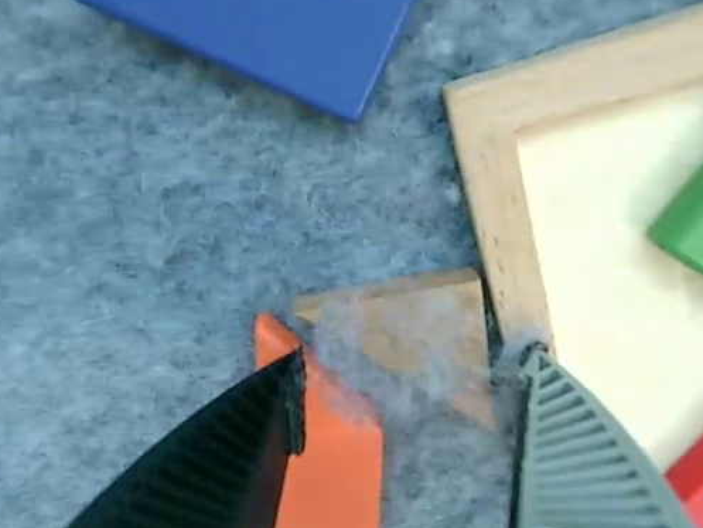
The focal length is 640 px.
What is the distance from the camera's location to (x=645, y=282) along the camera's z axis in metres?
0.11

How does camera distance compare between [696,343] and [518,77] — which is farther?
[696,343]

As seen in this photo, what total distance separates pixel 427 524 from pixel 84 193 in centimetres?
9.9

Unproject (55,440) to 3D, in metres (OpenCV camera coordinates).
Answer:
(-0.061, 0.037, 0.132)

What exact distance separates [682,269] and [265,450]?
0.253 feet

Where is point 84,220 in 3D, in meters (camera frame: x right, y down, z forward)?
(-0.046, -0.008, 0.111)

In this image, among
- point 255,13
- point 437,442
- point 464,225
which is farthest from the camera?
point 437,442

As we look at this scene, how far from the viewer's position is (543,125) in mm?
101

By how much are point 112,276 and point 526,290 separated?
2.87 inches

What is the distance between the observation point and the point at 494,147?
0.10 m

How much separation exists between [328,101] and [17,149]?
0.05 m

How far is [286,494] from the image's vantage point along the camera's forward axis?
0.414ft

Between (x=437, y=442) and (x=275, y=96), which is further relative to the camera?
(x=437, y=442)

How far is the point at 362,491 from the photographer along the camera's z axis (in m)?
0.12

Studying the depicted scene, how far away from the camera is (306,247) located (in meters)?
0.11

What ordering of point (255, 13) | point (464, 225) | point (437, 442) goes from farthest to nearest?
point (437, 442) → point (464, 225) → point (255, 13)

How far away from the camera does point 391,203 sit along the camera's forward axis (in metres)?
0.11

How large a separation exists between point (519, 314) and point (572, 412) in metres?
0.02

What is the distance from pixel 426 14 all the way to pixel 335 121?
0.02 metres

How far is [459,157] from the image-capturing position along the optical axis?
0.10m

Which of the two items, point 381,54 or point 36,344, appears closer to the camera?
point 381,54

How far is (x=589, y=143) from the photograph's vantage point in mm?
102

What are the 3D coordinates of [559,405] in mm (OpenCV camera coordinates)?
(33, 22, 102)
